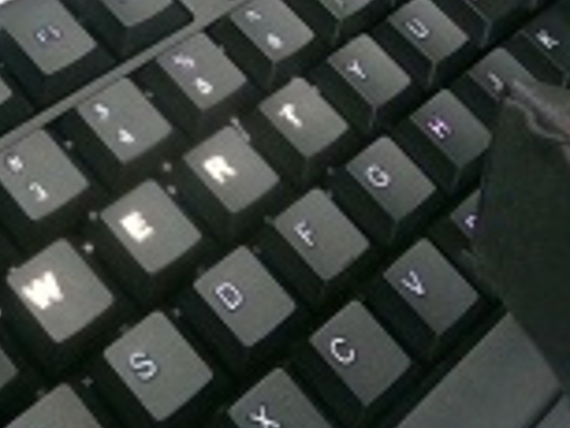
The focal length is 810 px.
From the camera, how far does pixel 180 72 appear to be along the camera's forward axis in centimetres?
14.9

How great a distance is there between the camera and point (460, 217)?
0.155 m

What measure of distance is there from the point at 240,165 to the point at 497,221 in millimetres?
51

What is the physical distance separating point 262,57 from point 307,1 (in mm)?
19

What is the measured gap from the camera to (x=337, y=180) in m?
0.151

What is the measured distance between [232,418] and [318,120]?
5.8cm

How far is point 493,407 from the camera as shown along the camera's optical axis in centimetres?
14.1

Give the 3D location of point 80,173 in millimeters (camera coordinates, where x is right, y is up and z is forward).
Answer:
(-35, 7, 135)

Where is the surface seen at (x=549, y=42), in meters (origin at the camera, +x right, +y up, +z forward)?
(0.055, 0.036, 0.179)

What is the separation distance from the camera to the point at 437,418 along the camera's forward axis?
137 millimetres

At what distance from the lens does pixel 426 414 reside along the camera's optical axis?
13.6cm

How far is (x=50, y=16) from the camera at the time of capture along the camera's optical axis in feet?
0.480

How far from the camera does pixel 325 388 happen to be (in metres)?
0.135

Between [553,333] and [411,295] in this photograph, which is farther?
[411,295]

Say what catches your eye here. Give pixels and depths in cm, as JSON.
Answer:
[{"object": "keyboard", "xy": [277, 191], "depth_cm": 14.6}]

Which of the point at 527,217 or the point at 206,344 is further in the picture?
the point at 206,344
